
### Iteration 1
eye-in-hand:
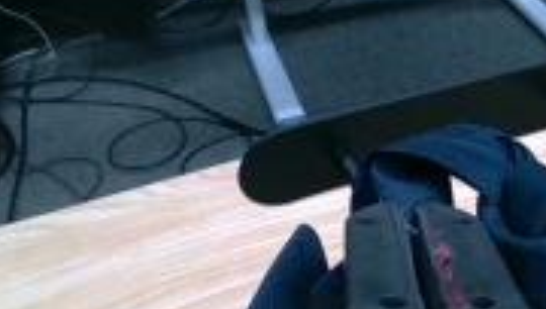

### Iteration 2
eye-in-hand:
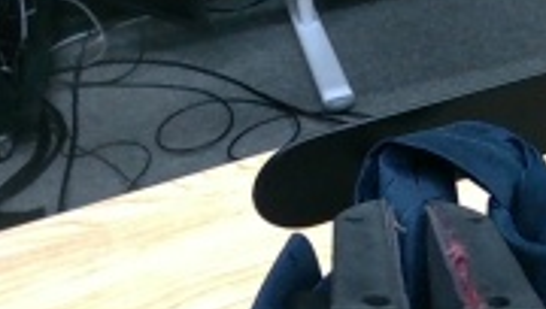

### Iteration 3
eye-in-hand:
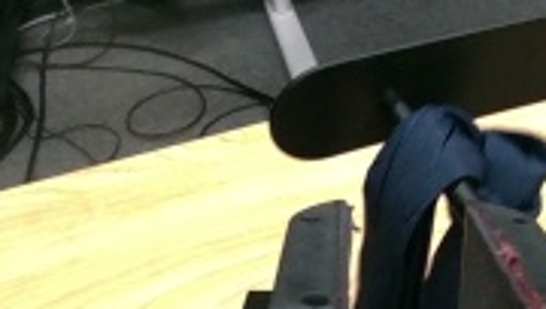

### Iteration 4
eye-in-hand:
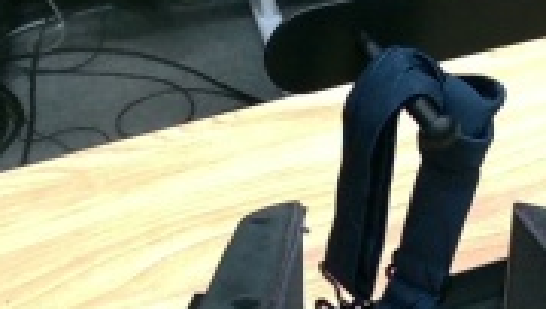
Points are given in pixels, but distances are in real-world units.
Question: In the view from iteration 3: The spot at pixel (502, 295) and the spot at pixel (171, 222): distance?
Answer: Around 1.0ft

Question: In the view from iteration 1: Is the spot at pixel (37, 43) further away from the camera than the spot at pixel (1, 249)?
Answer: Yep

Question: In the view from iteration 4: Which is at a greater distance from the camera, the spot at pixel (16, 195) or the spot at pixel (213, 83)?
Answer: The spot at pixel (213, 83)

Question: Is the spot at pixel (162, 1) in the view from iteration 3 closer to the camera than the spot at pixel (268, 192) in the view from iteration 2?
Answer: Nope

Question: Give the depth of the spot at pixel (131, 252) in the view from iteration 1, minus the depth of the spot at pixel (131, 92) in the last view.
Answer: -3.8ft

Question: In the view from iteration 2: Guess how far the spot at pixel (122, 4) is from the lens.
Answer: Around 5.5ft

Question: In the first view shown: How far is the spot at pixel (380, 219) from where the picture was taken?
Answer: Around 0.3ft

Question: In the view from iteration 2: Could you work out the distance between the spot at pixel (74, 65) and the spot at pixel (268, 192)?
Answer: Around 5.5ft

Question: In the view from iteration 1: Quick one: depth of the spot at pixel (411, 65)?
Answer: Around 5.3ft

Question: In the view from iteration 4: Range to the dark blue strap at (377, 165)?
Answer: Around 0.5ft

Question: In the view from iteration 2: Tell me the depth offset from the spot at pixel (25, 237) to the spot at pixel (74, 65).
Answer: Around 4.3ft

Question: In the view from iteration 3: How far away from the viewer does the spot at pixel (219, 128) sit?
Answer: Around 4.6ft

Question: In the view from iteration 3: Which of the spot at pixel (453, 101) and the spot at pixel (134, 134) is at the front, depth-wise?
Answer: The spot at pixel (453, 101)

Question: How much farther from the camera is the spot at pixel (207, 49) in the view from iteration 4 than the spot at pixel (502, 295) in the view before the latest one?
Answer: 5.2ft

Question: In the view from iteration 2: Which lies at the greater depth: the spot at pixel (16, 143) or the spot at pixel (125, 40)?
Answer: The spot at pixel (125, 40)

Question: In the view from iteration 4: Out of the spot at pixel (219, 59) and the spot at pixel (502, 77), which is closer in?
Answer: The spot at pixel (502, 77)

